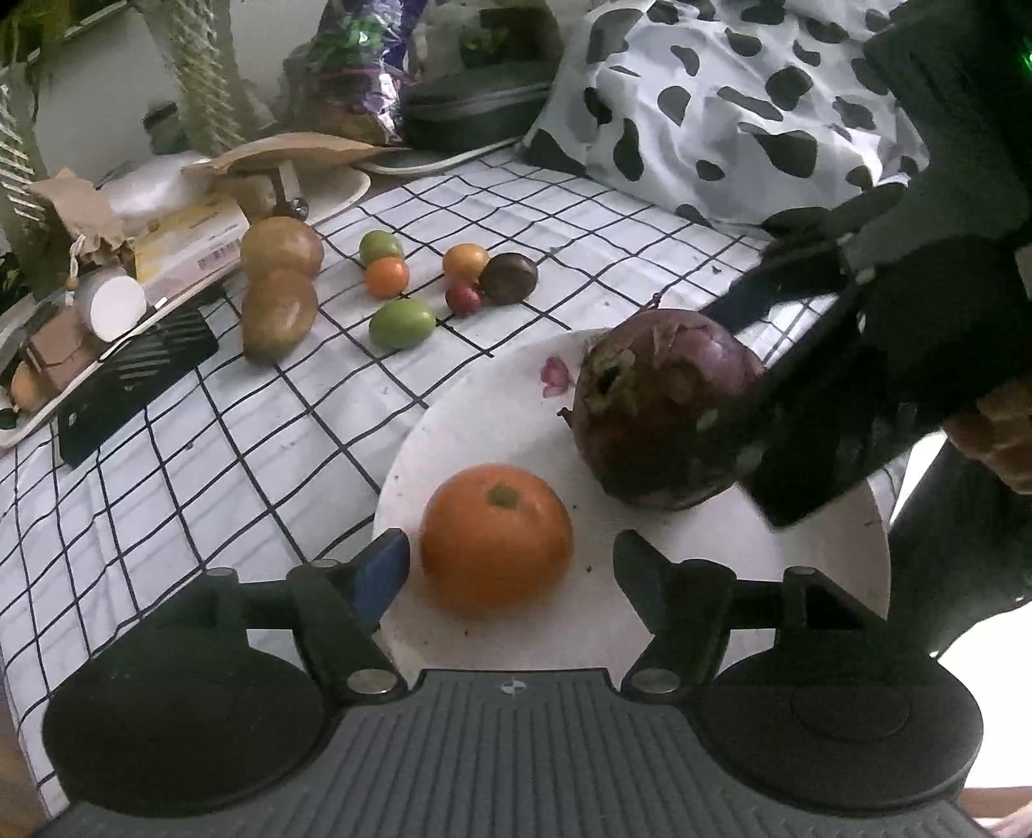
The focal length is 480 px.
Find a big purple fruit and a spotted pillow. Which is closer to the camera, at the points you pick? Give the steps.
Big purple fruit: at (665, 413), depth ≈ 14.4 cm
Spotted pillow: at (742, 110), depth ≈ 33.6 cm
Compare the depths: 14.4 < 33.6
Answer: big purple fruit
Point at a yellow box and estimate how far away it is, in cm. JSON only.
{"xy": [188, 242], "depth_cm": 31.5}
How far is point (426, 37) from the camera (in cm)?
51.8
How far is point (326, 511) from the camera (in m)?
0.204
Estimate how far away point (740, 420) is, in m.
0.103
